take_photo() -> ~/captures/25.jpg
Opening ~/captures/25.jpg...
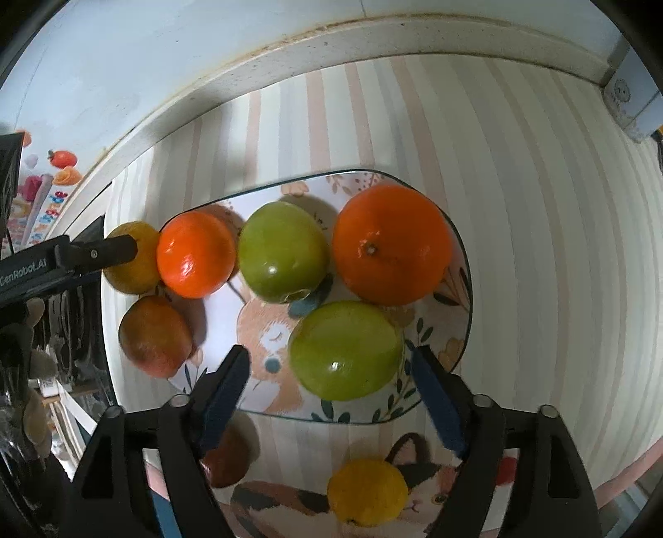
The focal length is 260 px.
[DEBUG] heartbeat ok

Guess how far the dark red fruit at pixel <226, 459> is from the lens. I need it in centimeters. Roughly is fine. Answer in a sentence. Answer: The distance between the lens and the dark red fruit at pixel <226, 459> is 15 cm.
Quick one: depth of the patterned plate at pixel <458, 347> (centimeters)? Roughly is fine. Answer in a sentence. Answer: The z-distance from the camera to the patterned plate at pixel <458, 347> is 13 cm.
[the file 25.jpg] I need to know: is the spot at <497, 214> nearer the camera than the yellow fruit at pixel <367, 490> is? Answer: Nope.
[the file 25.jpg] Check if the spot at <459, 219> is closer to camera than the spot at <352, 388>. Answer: Nope.
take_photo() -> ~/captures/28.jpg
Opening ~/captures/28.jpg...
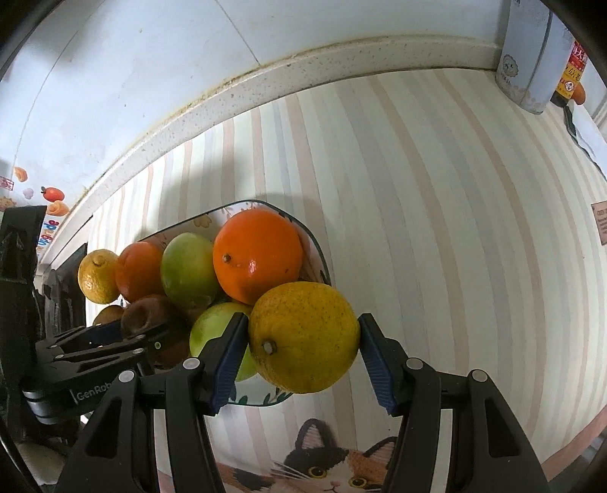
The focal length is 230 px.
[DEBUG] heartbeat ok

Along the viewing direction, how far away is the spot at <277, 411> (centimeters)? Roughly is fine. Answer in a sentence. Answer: The z-distance from the camera to the spot at <277, 411> is 17 cm.
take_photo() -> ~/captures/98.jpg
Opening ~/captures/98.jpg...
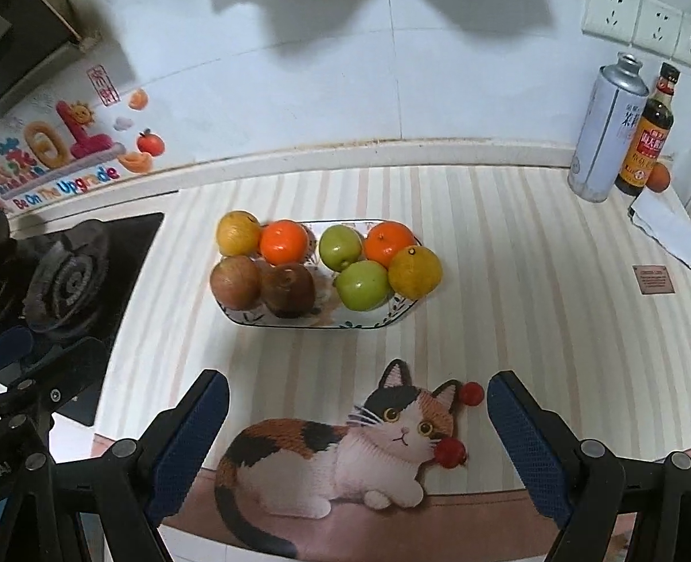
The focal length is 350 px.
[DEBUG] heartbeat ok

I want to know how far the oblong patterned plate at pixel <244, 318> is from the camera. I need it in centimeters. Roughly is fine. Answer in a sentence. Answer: The oblong patterned plate at pixel <244, 318> appears at a camera distance of 43 cm.
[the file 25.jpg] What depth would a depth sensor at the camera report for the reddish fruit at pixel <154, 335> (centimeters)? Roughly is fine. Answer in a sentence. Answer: The range from the camera to the reddish fruit at pixel <154, 335> is 15 cm.
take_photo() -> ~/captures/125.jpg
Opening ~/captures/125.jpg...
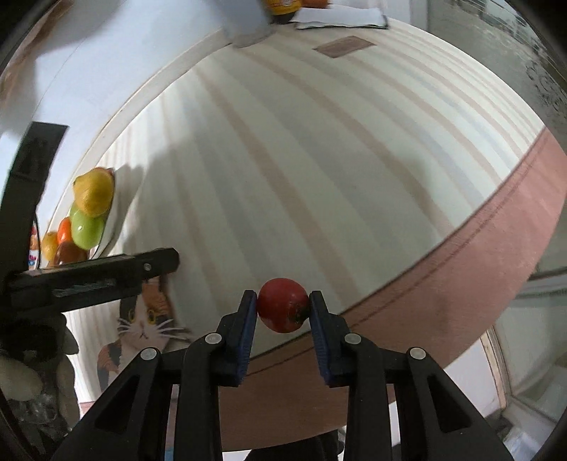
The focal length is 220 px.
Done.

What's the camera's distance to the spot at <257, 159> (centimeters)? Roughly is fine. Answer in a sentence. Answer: The distance from the camera to the spot at <257, 159> is 17 cm.
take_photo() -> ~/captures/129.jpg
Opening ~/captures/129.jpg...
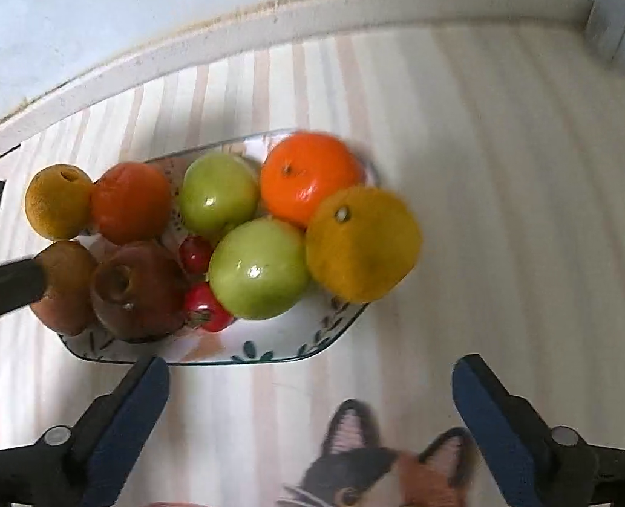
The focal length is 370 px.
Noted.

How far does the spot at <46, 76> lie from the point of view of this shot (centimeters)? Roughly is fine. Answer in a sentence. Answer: From the viewpoint of this photo, the spot at <46, 76> is 32 cm away.
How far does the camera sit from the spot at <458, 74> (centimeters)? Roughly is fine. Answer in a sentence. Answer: Measured from the camera, the spot at <458, 74> is 28 cm away.
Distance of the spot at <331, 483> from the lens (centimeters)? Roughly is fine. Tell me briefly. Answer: The spot at <331, 483> sits 20 cm from the camera.
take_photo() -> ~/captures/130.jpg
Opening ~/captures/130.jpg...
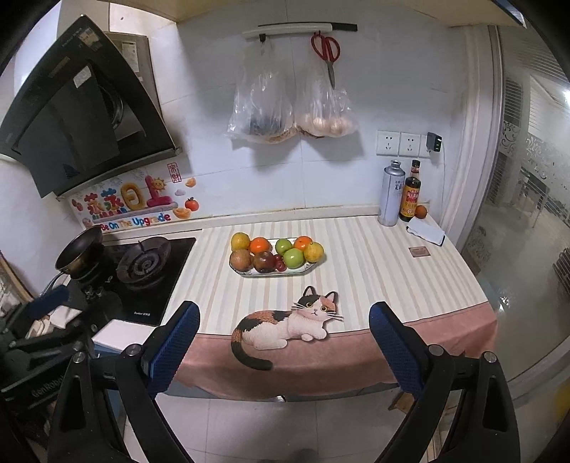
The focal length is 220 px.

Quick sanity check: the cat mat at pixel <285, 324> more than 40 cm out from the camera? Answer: Yep.
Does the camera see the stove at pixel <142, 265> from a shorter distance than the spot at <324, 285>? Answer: Nope.
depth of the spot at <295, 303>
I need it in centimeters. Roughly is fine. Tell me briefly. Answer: The spot at <295, 303> sits 56 cm from the camera.
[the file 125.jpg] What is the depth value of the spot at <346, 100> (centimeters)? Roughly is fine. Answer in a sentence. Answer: The spot at <346, 100> lies at roughly 16 cm from the camera.
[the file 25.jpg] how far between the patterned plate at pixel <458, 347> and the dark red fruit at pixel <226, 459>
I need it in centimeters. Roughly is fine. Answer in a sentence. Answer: The vector from the patterned plate at pixel <458, 347> to the dark red fruit at pixel <226, 459> has a length of 19 cm.
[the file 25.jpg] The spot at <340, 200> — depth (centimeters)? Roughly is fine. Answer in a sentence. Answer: In camera coordinates, the spot at <340, 200> has a depth of 16 cm.
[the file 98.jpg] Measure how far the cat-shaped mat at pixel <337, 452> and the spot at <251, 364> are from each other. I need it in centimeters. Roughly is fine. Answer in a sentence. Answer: In the real scene, the cat-shaped mat at pixel <337, 452> and the spot at <251, 364> are separated by 15 cm, point to point.
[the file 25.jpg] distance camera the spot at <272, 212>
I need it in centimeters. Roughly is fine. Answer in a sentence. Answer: Looking through the camera, the spot at <272, 212> is about 14 cm away.
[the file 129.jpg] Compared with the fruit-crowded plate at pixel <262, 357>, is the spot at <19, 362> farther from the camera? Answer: Yep.
